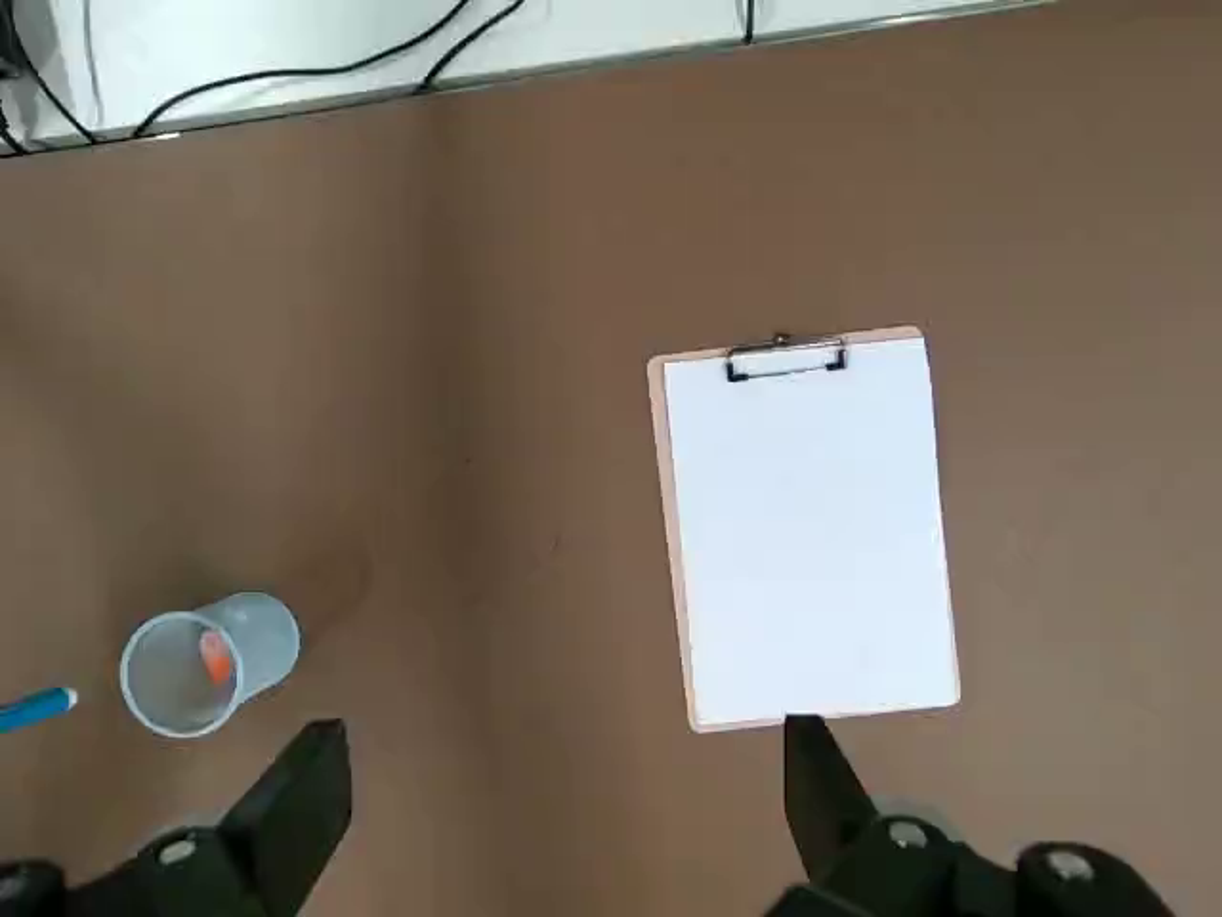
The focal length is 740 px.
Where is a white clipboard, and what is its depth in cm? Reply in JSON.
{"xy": [812, 545], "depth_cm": 60.1}
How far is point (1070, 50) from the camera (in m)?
0.589
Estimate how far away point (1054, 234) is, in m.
0.591
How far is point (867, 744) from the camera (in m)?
0.602
